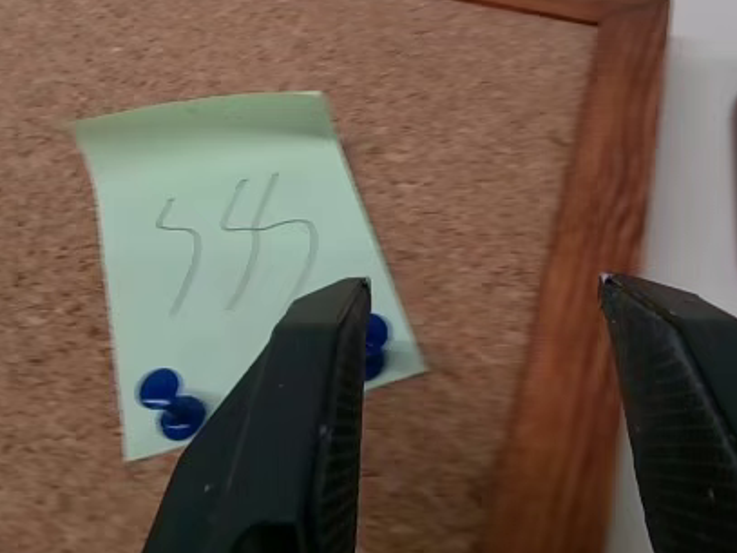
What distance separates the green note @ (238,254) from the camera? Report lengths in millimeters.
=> 141mm
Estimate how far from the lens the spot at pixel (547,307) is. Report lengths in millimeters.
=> 131mm
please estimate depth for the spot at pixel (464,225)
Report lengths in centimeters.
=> 14.5cm
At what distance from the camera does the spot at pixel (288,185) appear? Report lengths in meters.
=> 0.150m
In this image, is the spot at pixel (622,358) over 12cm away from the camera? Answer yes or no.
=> no
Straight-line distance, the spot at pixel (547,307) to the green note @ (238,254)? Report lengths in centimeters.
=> 6.0cm
